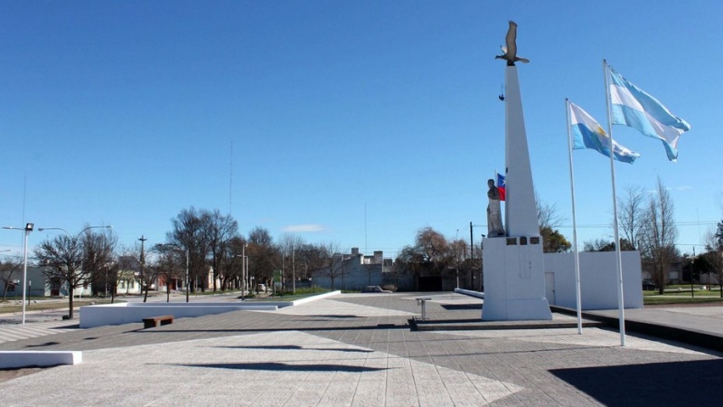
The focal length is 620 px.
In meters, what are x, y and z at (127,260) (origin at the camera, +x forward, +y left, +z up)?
(59.78, 22.36, -5.49)

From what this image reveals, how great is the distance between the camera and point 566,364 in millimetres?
11344

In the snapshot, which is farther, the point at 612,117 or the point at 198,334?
the point at 198,334

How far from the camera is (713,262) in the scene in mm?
52000

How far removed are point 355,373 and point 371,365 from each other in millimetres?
958

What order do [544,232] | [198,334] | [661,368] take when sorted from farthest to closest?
[544,232] > [198,334] > [661,368]

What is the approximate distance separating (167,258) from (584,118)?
190 feet

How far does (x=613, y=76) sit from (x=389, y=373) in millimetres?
9052

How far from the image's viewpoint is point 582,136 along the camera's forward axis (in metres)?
16.7

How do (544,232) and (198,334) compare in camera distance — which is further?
(544,232)

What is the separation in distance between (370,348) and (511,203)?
9071mm

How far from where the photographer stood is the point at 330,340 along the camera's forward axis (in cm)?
1619

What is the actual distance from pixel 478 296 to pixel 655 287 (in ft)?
111

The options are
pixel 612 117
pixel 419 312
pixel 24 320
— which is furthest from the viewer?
pixel 24 320

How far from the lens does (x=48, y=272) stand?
41656 millimetres

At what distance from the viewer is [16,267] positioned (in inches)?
3044

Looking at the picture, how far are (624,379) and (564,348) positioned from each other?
4081mm

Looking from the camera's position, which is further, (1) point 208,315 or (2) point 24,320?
(2) point 24,320

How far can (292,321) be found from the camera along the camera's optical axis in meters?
23.1

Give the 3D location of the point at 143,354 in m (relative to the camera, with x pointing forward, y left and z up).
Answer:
(13.89, 4.85, -3.37)

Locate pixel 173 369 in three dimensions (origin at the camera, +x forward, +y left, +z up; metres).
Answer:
(11.60, 3.48, -3.08)

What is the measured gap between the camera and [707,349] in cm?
1321

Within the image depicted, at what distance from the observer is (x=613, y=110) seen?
14711mm
